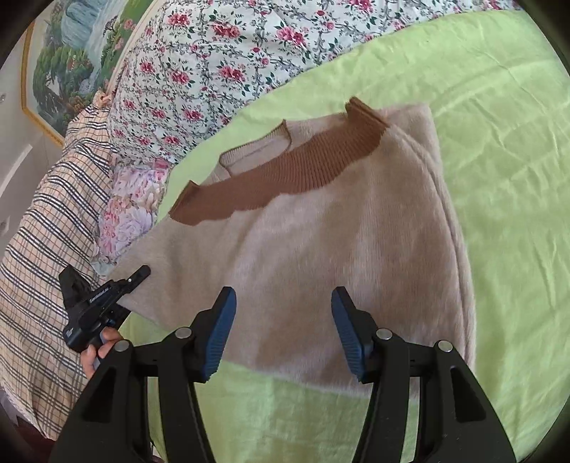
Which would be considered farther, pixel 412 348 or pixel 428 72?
pixel 428 72

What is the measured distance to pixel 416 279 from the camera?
10.8cm

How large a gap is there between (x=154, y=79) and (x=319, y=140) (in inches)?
17.37

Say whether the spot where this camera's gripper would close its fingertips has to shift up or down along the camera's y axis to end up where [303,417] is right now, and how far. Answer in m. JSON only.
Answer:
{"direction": "down", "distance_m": 0.106}

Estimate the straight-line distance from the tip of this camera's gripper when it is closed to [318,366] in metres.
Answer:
0.07

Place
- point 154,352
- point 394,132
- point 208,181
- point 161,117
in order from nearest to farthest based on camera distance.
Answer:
point 154,352, point 394,132, point 208,181, point 161,117

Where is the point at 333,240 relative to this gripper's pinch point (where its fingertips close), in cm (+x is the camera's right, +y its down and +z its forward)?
(4.1, -3.1, 4.6)

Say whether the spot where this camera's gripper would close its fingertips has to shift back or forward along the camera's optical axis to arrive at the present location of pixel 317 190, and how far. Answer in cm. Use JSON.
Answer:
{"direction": "forward", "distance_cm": 9.3}

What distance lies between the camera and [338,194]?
0.20 metres

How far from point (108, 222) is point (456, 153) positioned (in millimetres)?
867

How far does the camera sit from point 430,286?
97mm

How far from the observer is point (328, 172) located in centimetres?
22.3

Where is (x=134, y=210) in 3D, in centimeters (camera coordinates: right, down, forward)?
(-48.1, -7.4, 59.0)

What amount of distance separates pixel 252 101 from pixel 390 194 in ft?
1.29

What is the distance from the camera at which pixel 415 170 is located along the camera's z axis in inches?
5.21

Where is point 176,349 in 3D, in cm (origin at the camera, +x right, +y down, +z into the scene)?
(-3.9, 4.3, 6.5)

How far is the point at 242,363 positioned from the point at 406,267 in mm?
170

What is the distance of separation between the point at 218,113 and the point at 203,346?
0.53m

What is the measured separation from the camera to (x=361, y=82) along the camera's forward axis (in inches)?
9.93

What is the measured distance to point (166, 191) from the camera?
23.94 inches

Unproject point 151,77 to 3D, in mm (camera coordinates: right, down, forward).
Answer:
(-313, -372, 349)

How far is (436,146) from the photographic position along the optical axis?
0.462ft

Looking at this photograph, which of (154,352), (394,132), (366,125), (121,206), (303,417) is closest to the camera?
(154,352)

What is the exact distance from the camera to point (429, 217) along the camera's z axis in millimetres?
112

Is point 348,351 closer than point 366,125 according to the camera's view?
Yes

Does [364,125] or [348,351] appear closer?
[348,351]

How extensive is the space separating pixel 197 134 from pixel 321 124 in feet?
1.24
